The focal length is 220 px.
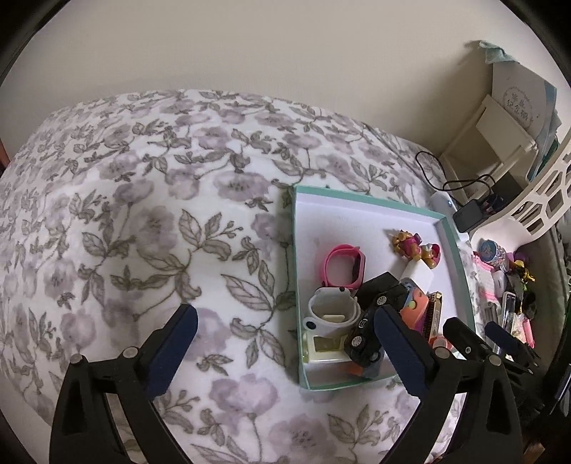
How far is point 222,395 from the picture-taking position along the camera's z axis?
0.561 ft

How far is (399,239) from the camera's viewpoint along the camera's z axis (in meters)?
0.28

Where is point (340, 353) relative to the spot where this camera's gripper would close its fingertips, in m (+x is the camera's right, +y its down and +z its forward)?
(0.053, 0.067, 0.054)

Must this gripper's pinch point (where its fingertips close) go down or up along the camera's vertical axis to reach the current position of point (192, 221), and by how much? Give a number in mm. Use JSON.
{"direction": "up", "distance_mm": 64}

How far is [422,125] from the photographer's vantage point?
0.46 metres

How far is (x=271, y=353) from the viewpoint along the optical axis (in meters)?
0.20

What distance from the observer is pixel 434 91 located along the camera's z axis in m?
0.36

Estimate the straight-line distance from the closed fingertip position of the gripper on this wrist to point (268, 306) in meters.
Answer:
0.10

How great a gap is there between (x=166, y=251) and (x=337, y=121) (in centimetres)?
42.6

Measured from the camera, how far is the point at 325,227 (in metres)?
0.28

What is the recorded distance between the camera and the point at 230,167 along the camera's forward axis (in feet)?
0.97

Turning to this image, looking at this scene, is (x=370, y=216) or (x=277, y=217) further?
(x=370, y=216)

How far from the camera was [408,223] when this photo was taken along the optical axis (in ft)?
1.06

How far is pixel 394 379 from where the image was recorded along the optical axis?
0.681 ft

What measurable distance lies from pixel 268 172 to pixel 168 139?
185mm

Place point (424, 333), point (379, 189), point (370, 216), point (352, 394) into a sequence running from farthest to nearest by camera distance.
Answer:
point (379, 189) > point (370, 216) > point (424, 333) > point (352, 394)

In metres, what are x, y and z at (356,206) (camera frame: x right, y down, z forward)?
(0.104, -0.056, 0.302)

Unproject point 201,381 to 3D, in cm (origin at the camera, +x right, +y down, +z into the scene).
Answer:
(-8.2, 13.2, 17.3)

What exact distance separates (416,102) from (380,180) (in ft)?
1.03

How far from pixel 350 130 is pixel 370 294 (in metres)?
0.37

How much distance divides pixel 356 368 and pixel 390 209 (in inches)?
9.22

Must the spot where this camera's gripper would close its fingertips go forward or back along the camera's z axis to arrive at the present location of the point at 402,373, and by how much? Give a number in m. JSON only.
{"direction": "back", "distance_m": 0.055}

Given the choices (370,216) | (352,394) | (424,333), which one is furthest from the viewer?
(370,216)

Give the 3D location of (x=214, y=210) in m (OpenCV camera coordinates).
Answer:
(-0.088, -0.044, 0.261)

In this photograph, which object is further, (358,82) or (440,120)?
(440,120)

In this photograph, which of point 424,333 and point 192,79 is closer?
point 424,333

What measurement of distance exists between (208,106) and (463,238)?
22.49 inches
